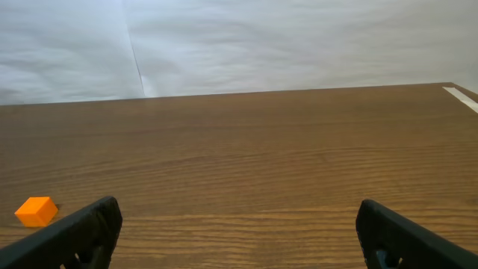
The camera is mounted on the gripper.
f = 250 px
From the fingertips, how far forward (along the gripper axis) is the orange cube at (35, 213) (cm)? Around 13.8 centimetres
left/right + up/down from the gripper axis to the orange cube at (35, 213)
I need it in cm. Left by 24.9 centimetres; down by 14.8 centimetres
